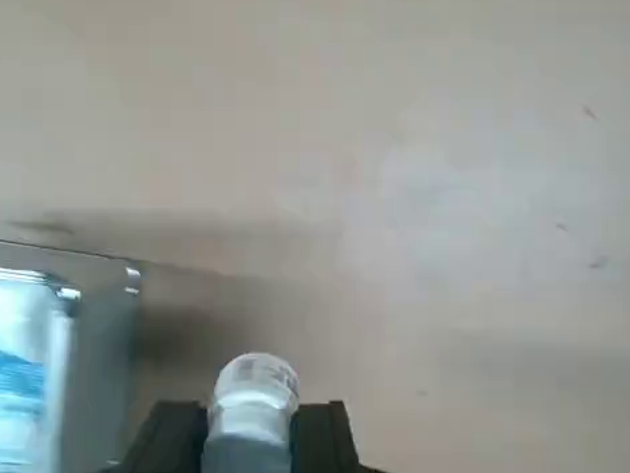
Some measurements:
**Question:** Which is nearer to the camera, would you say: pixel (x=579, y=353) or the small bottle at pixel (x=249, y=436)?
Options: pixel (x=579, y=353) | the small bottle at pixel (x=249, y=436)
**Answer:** the small bottle at pixel (x=249, y=436)

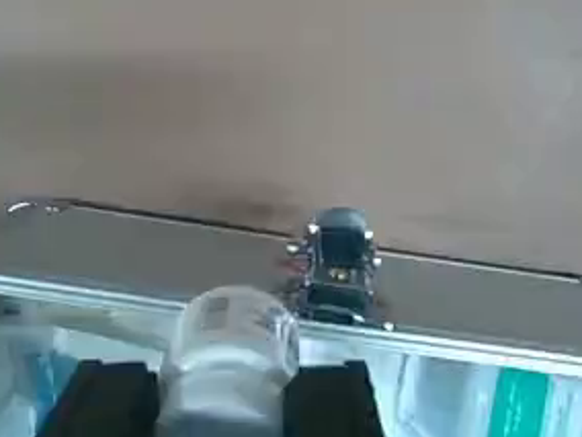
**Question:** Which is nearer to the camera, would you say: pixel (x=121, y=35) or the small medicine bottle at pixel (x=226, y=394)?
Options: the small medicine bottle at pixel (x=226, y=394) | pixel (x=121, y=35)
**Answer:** the small medicine bottle at pixel (x=226, y=394)

